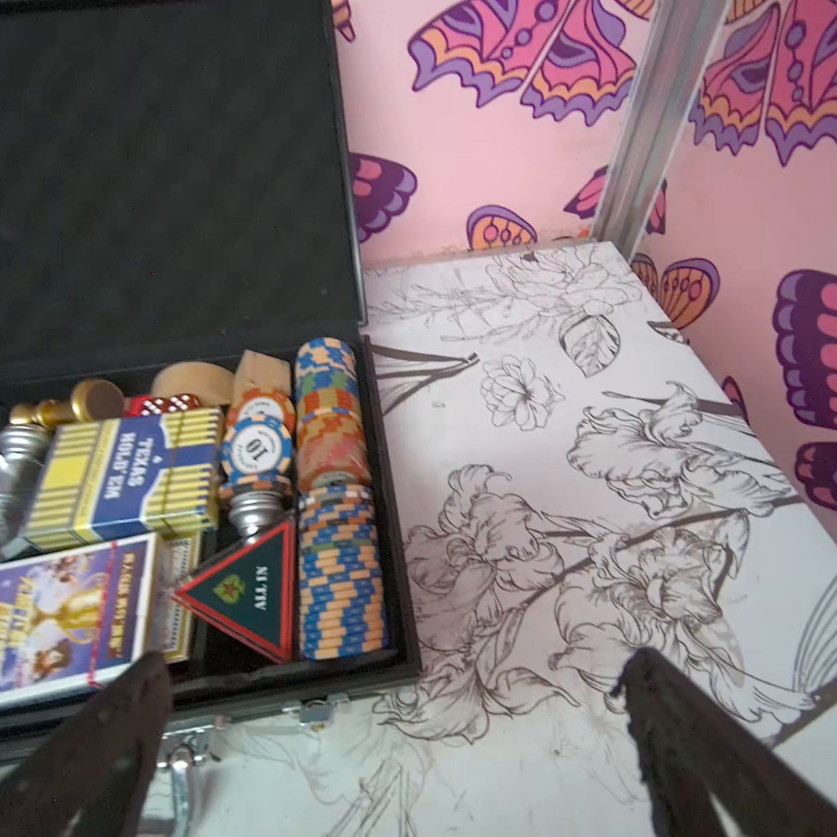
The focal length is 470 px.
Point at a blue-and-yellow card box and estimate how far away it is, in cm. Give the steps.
Location: (131, 478)
Edge pixels: (38, 487), (219, 470)
Size in the image = sqrt((219 - 38)^2 + (487 - 470)^2) = 182 px
Real size ≈ 9.5 cm
Distance from the camera = focal length * real size / size in the image = 470 * 9.5 / 182 = 24.5 cm
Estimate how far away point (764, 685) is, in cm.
21.7
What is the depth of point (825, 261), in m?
0.28
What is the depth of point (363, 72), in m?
0.35
